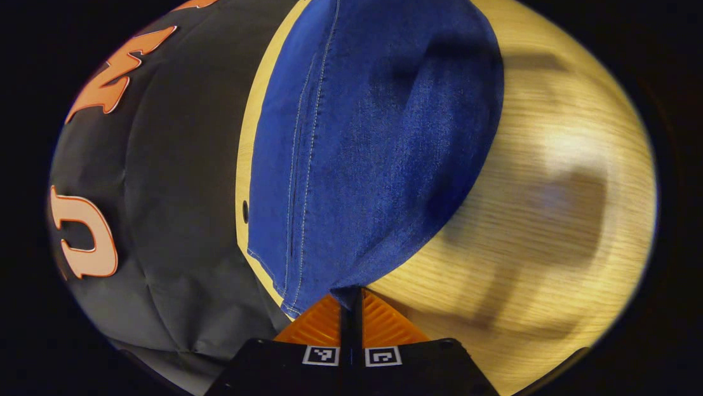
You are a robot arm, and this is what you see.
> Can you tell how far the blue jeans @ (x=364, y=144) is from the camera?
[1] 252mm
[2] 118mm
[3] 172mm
2
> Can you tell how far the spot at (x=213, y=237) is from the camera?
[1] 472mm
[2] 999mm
1
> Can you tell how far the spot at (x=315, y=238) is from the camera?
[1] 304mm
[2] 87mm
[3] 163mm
3
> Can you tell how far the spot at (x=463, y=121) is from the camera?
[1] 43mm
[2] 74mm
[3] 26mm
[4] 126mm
2
